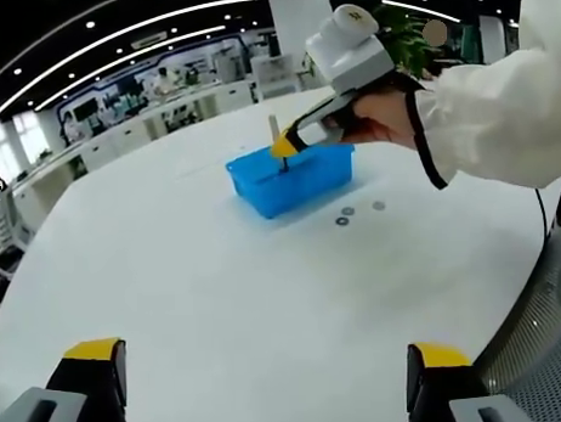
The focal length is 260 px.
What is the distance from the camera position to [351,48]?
0.187 m

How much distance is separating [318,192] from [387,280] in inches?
6.87

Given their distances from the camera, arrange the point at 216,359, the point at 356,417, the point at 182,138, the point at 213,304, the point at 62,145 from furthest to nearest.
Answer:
the point at 62,145 → the point at 182,138 → the point at 213,304 → the point at 216,359 → the point at 356,417

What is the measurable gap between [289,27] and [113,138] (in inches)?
107.97

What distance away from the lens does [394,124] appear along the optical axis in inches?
8.81

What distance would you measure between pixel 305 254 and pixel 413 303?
0.125 metres

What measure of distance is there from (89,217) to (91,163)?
230.2cm

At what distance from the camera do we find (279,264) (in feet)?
0.887

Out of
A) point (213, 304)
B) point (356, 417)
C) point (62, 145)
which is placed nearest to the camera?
point (356, 417)

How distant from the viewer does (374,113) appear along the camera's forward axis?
0.222m

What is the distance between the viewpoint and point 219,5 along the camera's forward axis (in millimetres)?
3916

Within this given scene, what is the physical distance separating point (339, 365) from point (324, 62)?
0.253m

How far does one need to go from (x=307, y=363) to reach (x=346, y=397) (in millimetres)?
43

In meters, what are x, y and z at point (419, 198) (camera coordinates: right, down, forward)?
(0.189, -0.018, 0.314)

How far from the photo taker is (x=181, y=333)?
0.215 meters

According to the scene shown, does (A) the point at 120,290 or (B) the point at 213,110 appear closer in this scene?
(A) the point at 120,290

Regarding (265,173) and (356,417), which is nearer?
(356,417)

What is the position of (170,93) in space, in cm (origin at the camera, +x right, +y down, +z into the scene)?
(-225.0, -247.1, 458.9)

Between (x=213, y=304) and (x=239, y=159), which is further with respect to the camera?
(x=239, y=159)

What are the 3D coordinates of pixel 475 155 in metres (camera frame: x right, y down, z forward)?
(0.166, -0.049, 0.169)

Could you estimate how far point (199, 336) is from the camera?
0.690 feet

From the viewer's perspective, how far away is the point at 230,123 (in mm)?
869

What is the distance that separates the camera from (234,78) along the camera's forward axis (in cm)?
302.5
